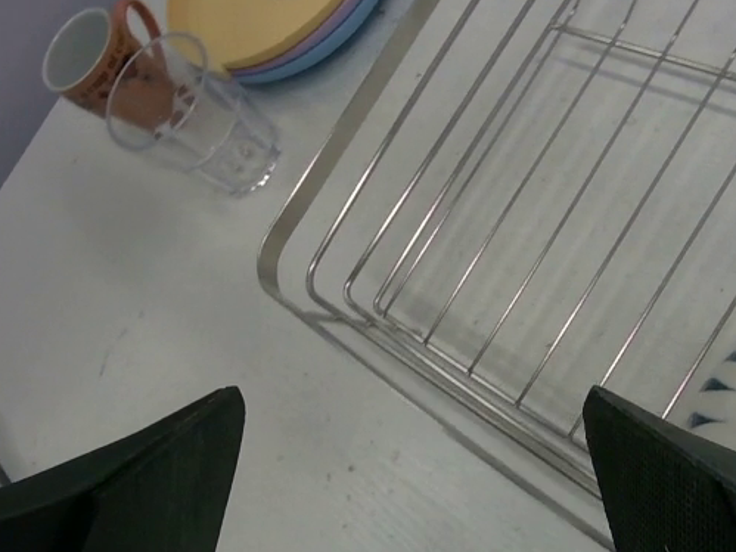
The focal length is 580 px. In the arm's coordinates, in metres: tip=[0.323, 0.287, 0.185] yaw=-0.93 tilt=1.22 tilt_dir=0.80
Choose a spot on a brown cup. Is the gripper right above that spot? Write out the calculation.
Brown cup: at (86, 55)
Going straight down, the gripper lands at: (544, 441)
Offset right in the image ≈ -0.299 m
Offset up in the image ≈ 0.283 m
Image right, in the arm's axes = (cos(yaw), sin(yaw)) = (cos(-0.93), sin(-0.93)) = (0.598, -0.802)
Image up, in the arm's axes = (-sin(yaw), cos(yaw)) = (0.802, 0.598)
Move = offset right · image right + offset up · image up = -0.299 · (0.598, -0.802) + 0.283 · (0.802, 0.598) = (0.048, 0.409) m
New position = tip + move = (0.323, 0.287) + (0.048, 0.409) = (0.371, 0.696) m
Length of the move = √(0.048² + 0.409²) = 0.412 m
Lined up (within 0.02 m)? 0.412 ≥ 0.02, so no
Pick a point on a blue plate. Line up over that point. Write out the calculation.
Blue plate: at (319, 53)
Going straight down, the gripper lands at: (544, 441)
Offset right in the image ≈ -0.133 m
Offset up in the image ≈ 0.270 m
Image right, in the arm's axes = (cos(yaw), sin(yaw)) = (cos(-0.93), sin(-0.93)) = (0.598, -0.802)
Image up, in the arm's axes = (-sin(yaw), cos(yaw)) = (0.802, 0.598)
Move = offset right · image right + offset up · image up = -0.133 · (0.598, -0.802) + 0.270 · (0.802, 0.598) = (0.137, 0.268) m
New position = tip + move = (0.323, 0.287) + (0.137, 0.268) = (0.460, 0.555) m
Length of the move = √(0.137² + 0.268²) = 0.301 m
Lined up before moving (within 0.02 m)? 0.301 ≥ 0.02, so no
